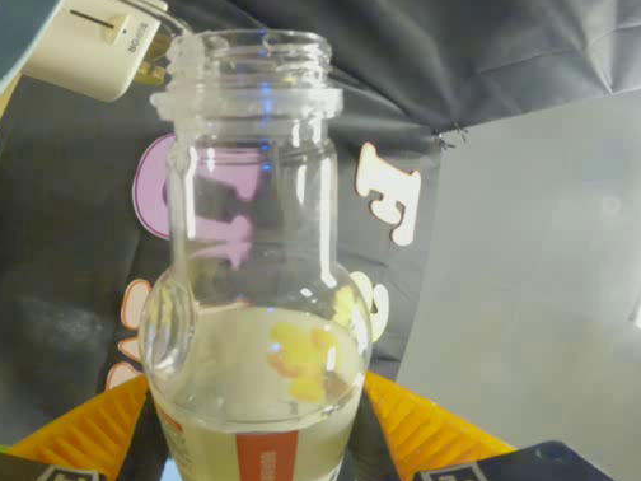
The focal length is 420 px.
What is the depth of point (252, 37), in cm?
7.9
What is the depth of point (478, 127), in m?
1.617
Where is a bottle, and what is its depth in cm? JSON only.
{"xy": [253, 331], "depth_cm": 8.9}
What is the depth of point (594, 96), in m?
1.155
